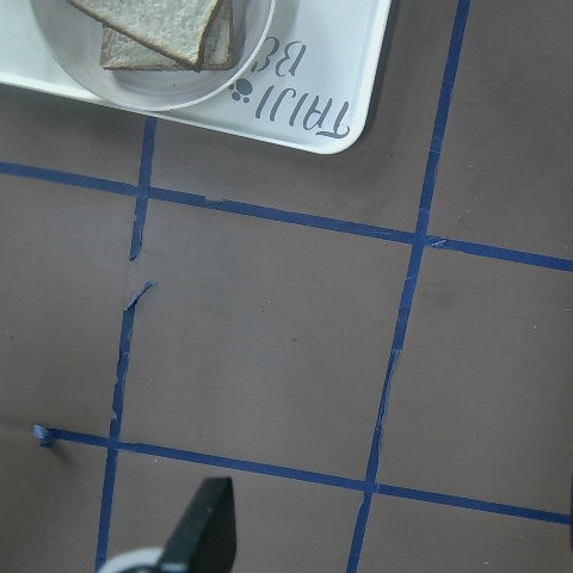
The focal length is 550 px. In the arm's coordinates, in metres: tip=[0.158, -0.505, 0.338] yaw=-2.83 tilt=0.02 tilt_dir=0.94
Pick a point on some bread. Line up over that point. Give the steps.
Bread: pixel (171, 26)
Going straight down, the gripper lands at: (378, 312)
Gap right in the picture: about -0.155 m
Gap up in the picture: about 0.231 m
Picture right, in the arm's axes = (cos(yaw), sin(yaw)) = (cos(-2.83), sin(-2.83)) = (-0.952, -0.307)
Picture up, in the arm's axes = (-sin(yaw), cos(yaw)) = (0.307, -0.952)
Move = gap right * picture right + gap up * picture up = -0.155 * (-0.952, -0.307) + 0.231 * (0.307, -0.952) = (0.218, -0.172) m
New position = tip + move = (0.158, -0.505) + (0.218, -0.172) = (0.376, -0.677) m
Distance to move = sqrt(0.218^2 + (-0.172)^2) = 0.278 m
Already lined up (within 0.02 m)? 0.278 >= 0.02, so no
